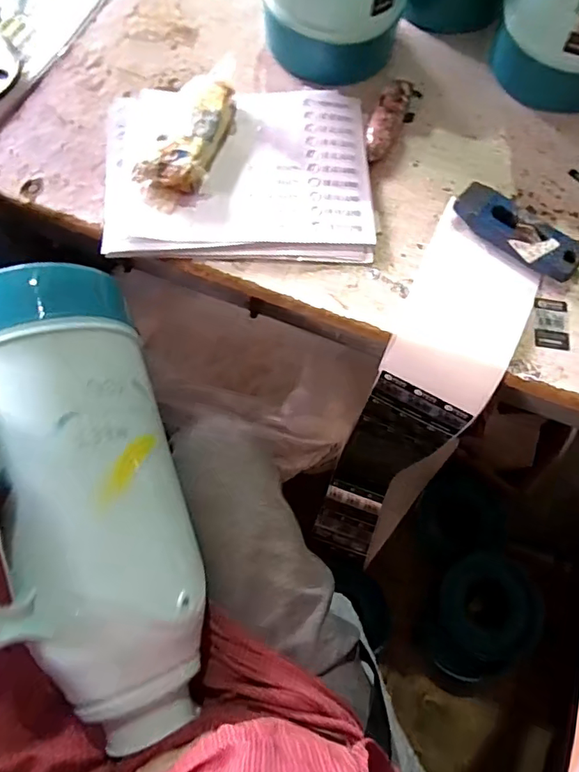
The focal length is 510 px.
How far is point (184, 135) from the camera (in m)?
0.50
